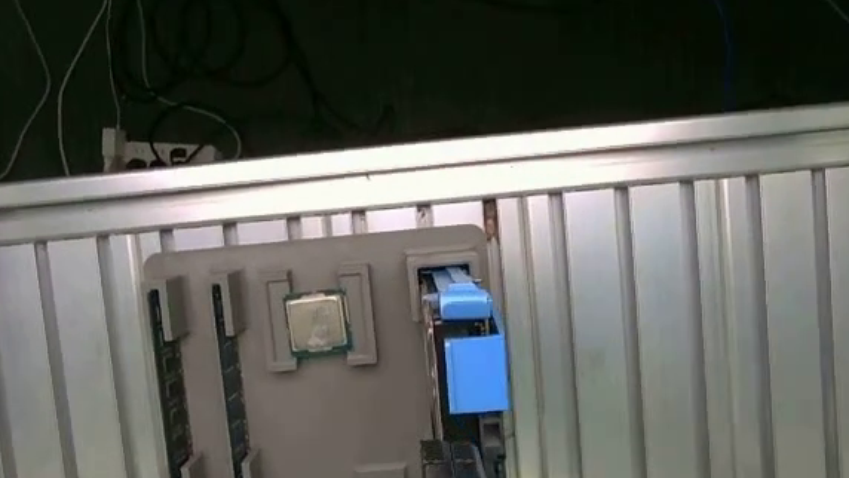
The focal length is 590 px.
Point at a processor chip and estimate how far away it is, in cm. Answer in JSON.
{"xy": [318, 328], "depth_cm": 34.3}
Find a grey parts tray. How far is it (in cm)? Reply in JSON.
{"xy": [275, 432], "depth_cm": 36.1}
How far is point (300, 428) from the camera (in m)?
0.361
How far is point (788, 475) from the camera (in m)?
0.365
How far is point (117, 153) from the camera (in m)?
1.169
